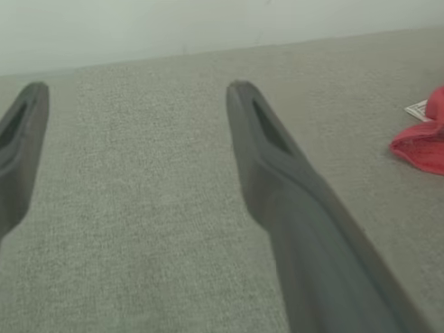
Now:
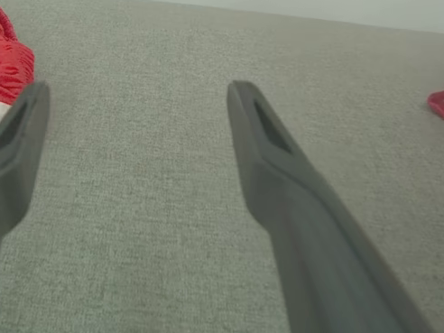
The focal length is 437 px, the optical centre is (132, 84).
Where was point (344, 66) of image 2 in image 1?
[289, 118]
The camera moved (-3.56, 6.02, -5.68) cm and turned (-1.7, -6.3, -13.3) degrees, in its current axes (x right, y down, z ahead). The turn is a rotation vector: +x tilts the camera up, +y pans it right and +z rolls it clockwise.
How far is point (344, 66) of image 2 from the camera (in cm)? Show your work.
In image 1: (289, 118)
Lens distortion: small
Without the rotation = (289, 118) rotated by (1.7, 6.3, 13.3) degrees = (333, 149)
Disparity in y = 149 - 66 = 83 px
Pixels from centre = 149 - 84 = 65 px
Depth = (focal length * move down - pixels from centre * move ahead) / disparity = (437 * 6.02 - 65 * (-5.68)) / 83 = (2630.74 - (-369.2)) / 83 = 2999.94 / 83 = 36.1 cm
